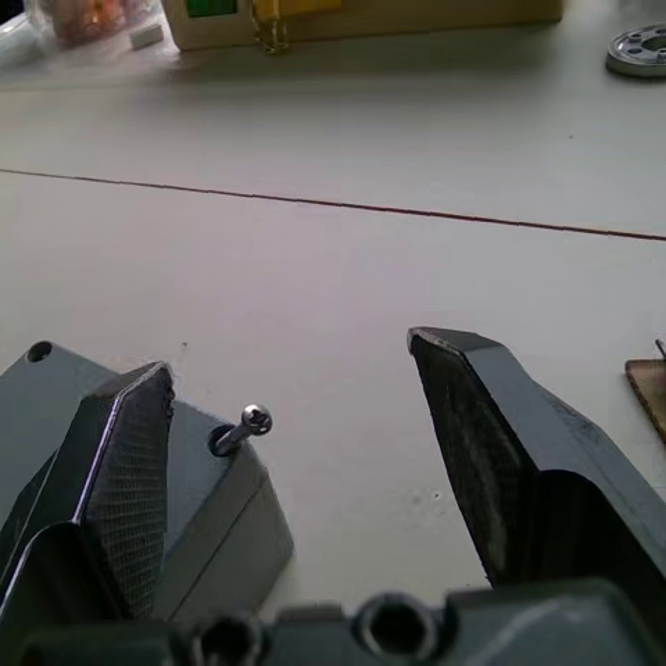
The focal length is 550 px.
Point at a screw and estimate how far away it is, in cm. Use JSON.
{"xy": [257, 422], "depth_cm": 11.1}
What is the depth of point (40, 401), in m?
0.135
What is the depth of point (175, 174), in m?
0.305
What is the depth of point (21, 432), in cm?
13.0
